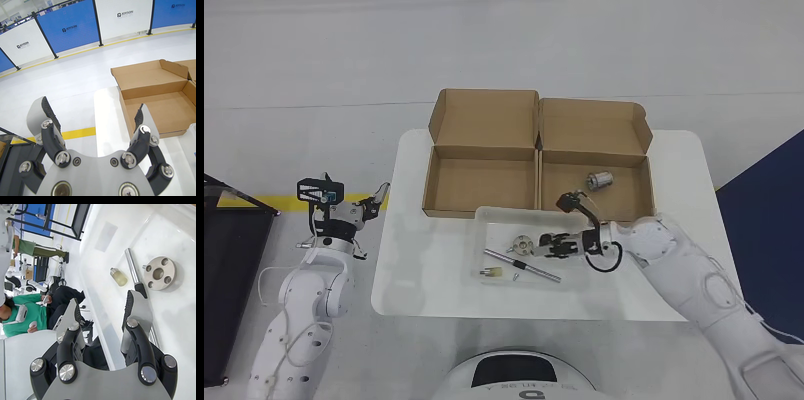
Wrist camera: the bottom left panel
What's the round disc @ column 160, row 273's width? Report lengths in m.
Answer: 0.058 m, roughly.
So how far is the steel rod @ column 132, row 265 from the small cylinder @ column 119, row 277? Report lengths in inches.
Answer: roughly 1.7 in
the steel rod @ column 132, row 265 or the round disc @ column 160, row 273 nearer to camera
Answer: The round disc.
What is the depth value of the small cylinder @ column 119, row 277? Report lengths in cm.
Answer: It's roughly 27.4 cm from the lens.
